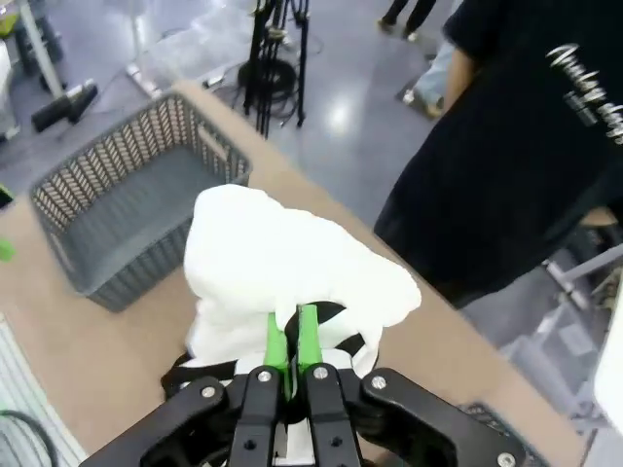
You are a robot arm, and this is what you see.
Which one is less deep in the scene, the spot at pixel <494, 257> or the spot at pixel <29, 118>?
spot at pixel <494, 257>
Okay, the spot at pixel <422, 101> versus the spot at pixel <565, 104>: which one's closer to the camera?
spot at pixel <565, 104>
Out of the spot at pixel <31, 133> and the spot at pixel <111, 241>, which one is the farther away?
spot at pixel <31, 133>
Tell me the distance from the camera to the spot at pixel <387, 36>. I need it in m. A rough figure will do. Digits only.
2.4
